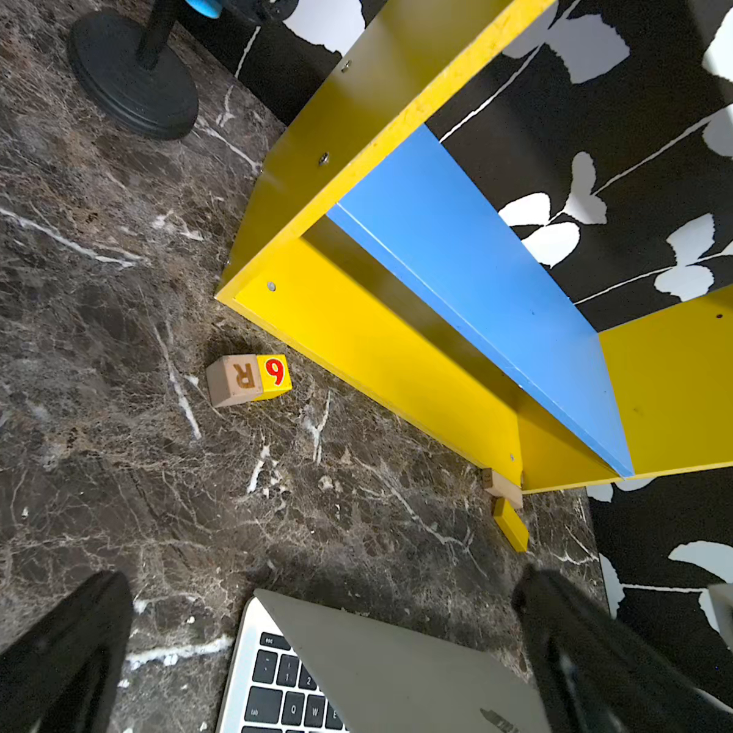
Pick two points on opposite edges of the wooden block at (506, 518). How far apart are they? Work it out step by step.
True size ≈ 7.4 cm
Edges: (494, 499), (527, 549)
Apparent size = √((527 - 494)² + (549 - 499)²) = 60 px
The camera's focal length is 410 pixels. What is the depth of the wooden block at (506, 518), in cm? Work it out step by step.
Distance from the camera = focal length × true size / apparent size = 410 × 7.4 / 60 = 50.6 cm
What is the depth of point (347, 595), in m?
0.338
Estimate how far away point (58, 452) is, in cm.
23.9
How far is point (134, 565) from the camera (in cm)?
24.5
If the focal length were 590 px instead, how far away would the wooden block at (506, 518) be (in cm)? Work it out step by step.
Distance from the camera = focal length × true size / apparent size = 590 × 7.4 / 60 = 72.8 cm
